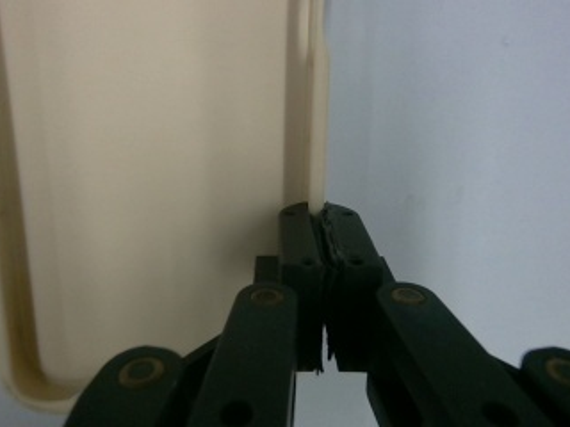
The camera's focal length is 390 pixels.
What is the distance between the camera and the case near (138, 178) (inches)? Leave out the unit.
3.5
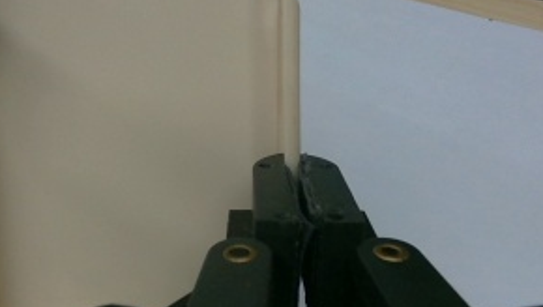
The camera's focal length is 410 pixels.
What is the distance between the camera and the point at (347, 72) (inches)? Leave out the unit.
11.3
